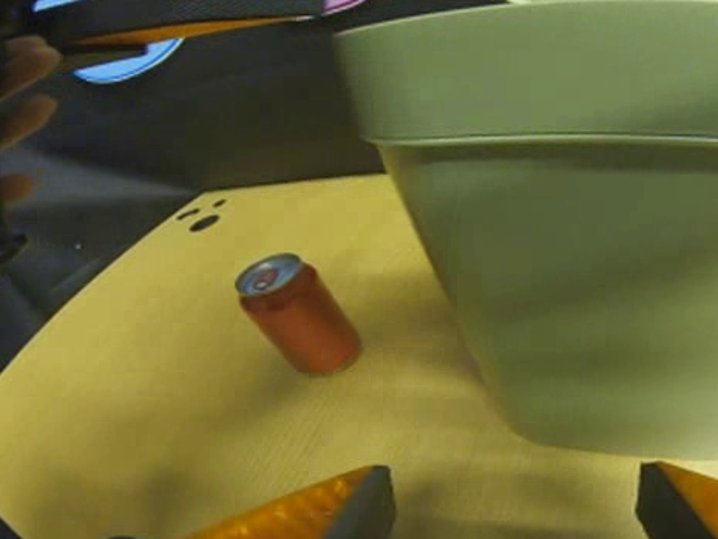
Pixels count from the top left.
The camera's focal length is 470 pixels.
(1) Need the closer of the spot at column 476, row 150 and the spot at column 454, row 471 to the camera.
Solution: spot at column 476, row 150
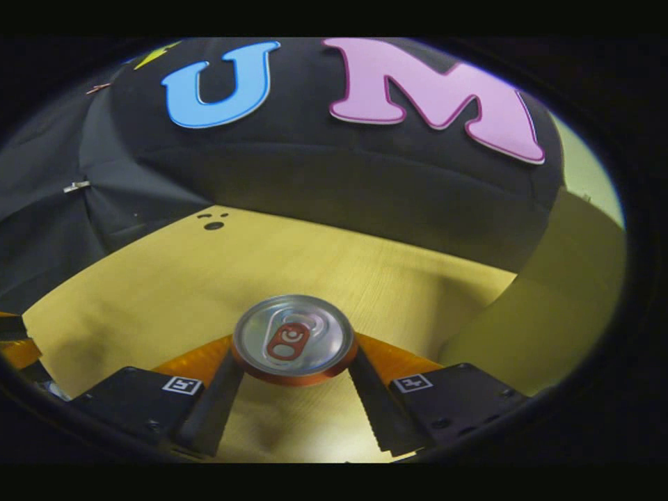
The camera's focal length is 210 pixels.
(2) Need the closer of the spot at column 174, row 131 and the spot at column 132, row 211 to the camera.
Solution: spot at column 174, row 131
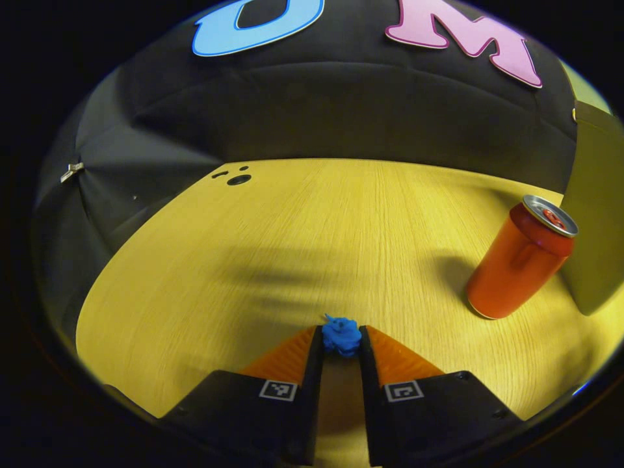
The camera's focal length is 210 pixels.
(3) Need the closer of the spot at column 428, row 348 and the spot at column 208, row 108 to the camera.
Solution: spot at column 428, row 348
